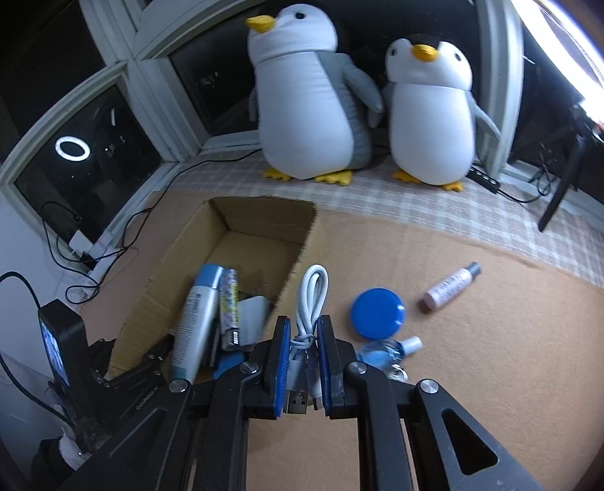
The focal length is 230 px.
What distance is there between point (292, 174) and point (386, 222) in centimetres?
16.6

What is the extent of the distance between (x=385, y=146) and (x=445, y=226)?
0.192 m

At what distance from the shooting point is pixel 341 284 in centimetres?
23.8

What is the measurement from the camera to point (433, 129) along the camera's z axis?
208mm

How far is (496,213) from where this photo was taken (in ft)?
0.760

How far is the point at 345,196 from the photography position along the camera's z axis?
31.1cm

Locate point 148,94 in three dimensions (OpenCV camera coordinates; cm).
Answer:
(-39.1, -42.3, 37.4)

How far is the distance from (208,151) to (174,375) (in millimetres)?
554

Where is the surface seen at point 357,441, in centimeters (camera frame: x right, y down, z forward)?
(4.6, 15.1, 15.1)

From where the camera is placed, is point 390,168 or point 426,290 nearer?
point 426,290

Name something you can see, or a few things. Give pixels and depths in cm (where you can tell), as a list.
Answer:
- box [242, 219]: 29.5 cm
- coiled white USB cable [313, 291]
- keyring [398, 373]
- blue round lid [378, 312]: 20.0 cm
- small pink bottle [449, 291]: 18.4 cm
- black stand leg [559, 189]

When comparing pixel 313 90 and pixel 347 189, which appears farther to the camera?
pixel 347 189

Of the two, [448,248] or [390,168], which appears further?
[390,168]

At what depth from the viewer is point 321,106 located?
0.803 ft

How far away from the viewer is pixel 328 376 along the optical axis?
0.076 m

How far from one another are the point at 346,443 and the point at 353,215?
25.2 centimetres

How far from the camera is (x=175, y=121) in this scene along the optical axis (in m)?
0.461

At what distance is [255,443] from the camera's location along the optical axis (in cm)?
16.6
